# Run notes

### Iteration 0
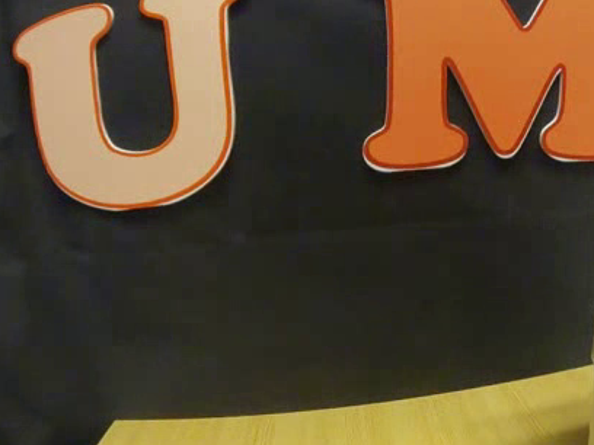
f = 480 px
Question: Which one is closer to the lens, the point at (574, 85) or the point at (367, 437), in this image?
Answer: point at (574, 85)

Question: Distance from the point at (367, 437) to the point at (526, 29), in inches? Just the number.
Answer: 24.5

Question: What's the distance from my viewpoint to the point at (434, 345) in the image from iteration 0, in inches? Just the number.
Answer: 22.8


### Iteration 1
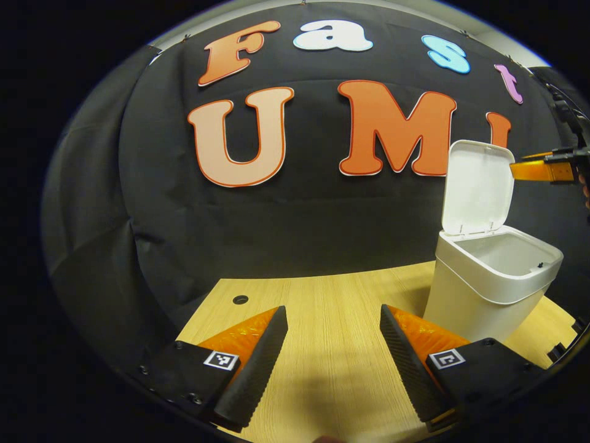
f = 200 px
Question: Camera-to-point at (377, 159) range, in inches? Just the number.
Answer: 18.7

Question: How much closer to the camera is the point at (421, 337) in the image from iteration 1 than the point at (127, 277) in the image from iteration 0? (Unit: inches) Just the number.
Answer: 20.2

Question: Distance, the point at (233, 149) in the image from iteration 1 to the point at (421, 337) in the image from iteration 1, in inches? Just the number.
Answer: 22.6

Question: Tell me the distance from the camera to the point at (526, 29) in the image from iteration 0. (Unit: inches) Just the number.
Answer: 17.9

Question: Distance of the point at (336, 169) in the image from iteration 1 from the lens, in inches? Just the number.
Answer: 19.7

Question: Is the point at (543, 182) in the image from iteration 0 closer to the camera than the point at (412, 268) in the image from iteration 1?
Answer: yes

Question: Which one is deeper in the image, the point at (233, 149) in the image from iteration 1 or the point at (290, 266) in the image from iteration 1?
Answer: point at (290, 266) in the image from iteration 1

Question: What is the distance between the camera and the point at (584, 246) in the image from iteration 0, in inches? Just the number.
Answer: 20.6

